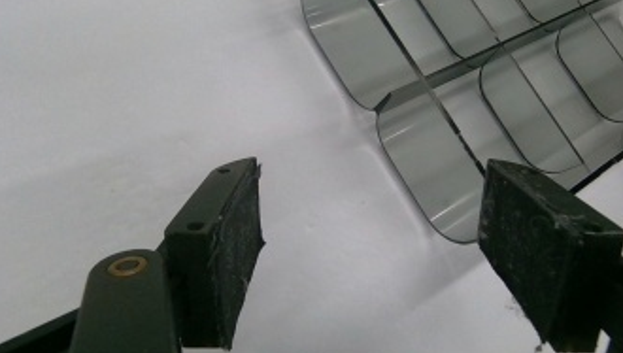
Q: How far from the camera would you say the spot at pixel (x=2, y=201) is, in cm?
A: roughly 13.4 centimeters
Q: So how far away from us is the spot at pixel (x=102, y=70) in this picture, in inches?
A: roughly 6.1 inches
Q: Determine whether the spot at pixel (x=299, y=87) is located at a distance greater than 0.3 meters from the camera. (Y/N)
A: N
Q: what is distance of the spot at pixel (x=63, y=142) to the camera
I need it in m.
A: roughly 0.143 meters
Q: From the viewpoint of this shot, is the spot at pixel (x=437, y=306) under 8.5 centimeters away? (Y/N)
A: N
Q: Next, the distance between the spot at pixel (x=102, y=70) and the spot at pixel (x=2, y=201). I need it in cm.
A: roughly 5.5 centimeters
